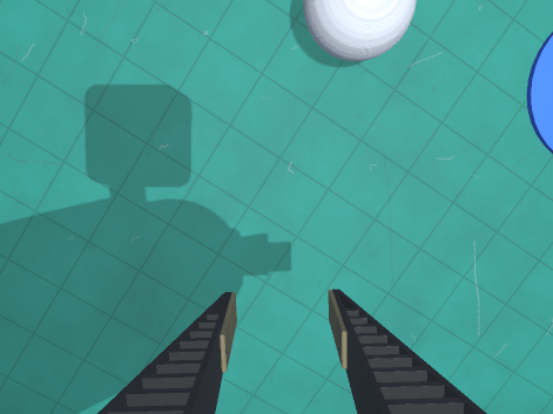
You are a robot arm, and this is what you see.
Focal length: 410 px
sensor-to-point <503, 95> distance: 24.7 cm
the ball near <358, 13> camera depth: 18.5 cm
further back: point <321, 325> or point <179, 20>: point <321, 325>
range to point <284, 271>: 26.2 cm
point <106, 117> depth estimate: 24.0 cm
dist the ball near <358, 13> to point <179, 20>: 10.7 cm
